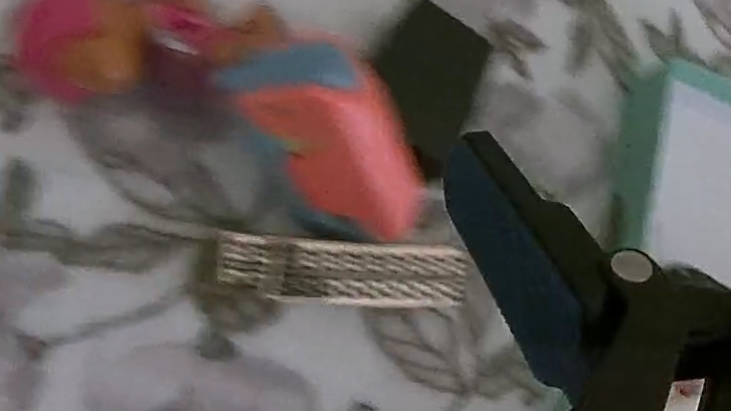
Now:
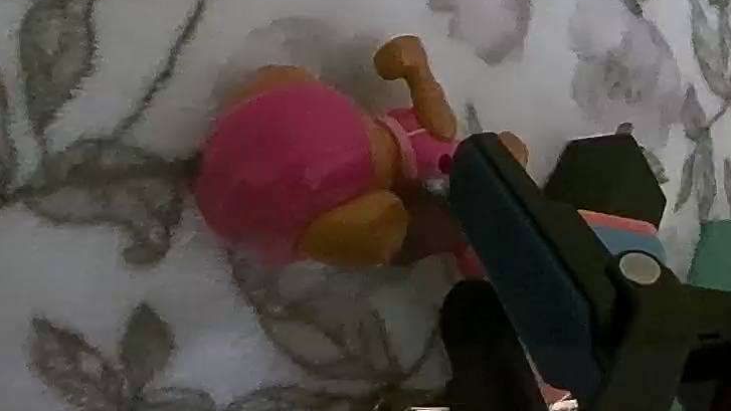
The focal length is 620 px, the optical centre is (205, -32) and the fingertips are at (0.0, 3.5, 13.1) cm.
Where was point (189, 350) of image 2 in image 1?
[48, 189]
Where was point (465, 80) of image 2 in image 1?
out of view
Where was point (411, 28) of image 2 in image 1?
out of view
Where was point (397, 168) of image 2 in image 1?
[140, 32]
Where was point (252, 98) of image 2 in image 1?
[38, 3]
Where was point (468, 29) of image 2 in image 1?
out of view
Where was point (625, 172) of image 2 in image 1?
[427, 34]
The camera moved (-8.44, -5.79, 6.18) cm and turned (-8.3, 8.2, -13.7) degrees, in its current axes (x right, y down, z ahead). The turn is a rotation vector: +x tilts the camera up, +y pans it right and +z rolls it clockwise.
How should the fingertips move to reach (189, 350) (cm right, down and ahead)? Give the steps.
Same point in image 1: (48, 189)
Lens distortion: too large to triangulate
Depth by eye ≈ 12.0 cm
Right of the camera ≈ -0.4 cm
Down from the camera ≈ 8.6 cm
From the fingertips = (right, down, depth) - fingertips = (-0.4, 8.6, 12.0) - (0.0, 3.5, 13.1) = (-0.4, 5.1, -1.1) cm
Is that point where the fingertips would close? no
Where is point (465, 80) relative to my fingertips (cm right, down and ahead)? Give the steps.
Same point in image 1: out of view, so can't triangulate
Depth by eye ≈ 16.0 cm
Right of the camera ≈ 7.2 cm
Down from the camera ≈ 3.1 cm
From the fingertips = (right, down, depth) - fingertips = (7.2, 3.1, 16.0) - (0.0, 3.5, 13.1) = (7.2, -0.4, 2.9) cm
Is that point where the fingertips would close? no
